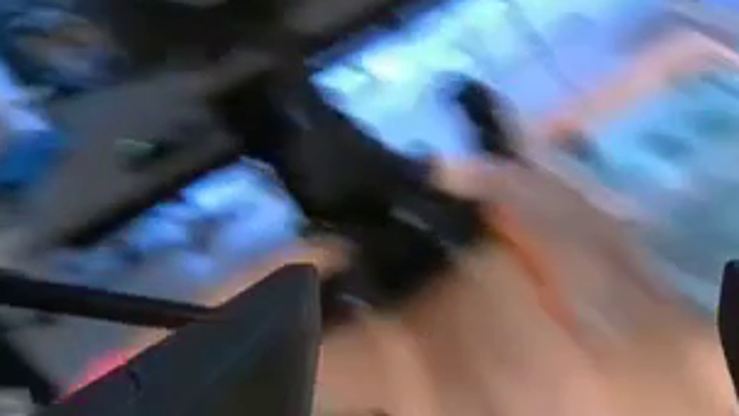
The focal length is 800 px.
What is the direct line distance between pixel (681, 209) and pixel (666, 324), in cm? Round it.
14

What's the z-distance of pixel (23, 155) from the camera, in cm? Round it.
324

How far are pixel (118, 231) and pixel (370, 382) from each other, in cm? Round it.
65

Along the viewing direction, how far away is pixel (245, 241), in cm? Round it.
304

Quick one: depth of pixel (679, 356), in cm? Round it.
55

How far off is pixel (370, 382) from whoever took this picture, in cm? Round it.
70

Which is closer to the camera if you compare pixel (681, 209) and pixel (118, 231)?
pixel (681, 209)

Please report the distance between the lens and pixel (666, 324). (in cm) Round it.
57

